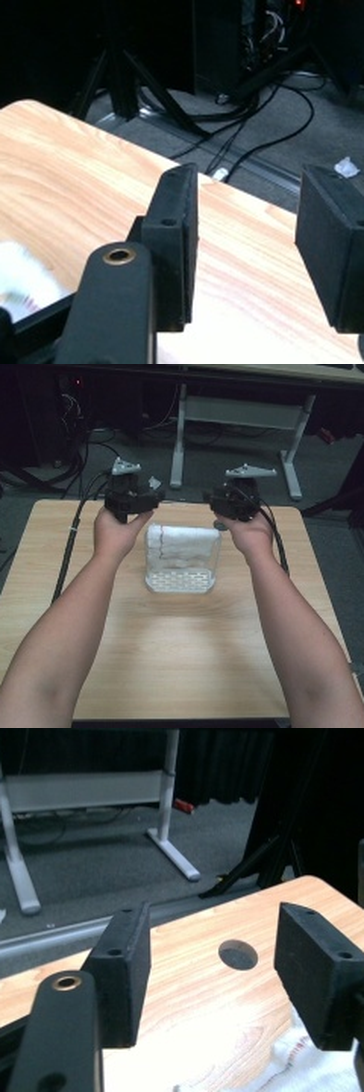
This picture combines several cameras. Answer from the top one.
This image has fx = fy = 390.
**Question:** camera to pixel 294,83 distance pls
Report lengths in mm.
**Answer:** 1787 mm.

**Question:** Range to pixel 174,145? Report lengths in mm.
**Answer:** 1500 mm.

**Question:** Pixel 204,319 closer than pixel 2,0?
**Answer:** Yes.

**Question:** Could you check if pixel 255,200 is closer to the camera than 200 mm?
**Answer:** No.

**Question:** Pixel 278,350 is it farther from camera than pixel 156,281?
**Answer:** Yes.

